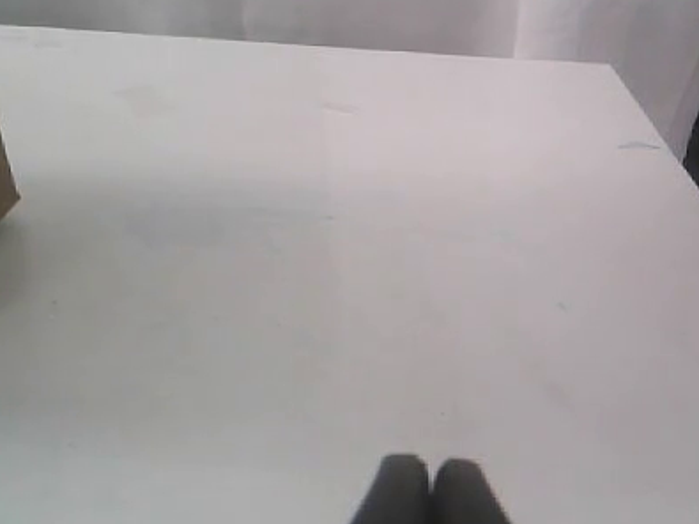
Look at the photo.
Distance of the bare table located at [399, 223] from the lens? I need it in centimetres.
49.5 centimetres.
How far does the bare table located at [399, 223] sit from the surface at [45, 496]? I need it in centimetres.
24.2 centimetres.
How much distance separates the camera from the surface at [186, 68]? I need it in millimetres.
682 millimetres.
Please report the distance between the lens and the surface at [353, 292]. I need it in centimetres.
43.6 centimetres.
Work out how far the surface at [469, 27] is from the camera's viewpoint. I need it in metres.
0.824 metres.
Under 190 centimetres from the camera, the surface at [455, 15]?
Yes.
